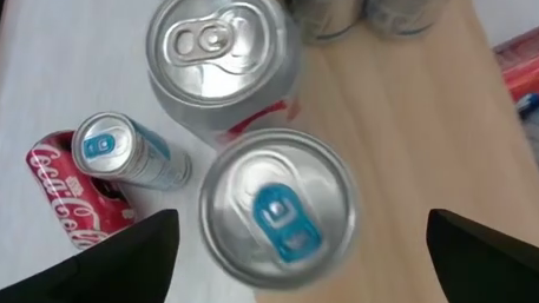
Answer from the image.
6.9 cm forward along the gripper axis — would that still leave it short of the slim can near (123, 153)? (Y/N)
Y
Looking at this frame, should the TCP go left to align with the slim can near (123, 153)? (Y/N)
Y
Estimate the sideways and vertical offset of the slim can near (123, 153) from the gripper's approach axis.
left 11.6 cm / down 3.9 cm
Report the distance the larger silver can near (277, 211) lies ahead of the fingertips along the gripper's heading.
about 1.2 cm
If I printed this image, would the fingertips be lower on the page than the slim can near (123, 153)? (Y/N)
Y
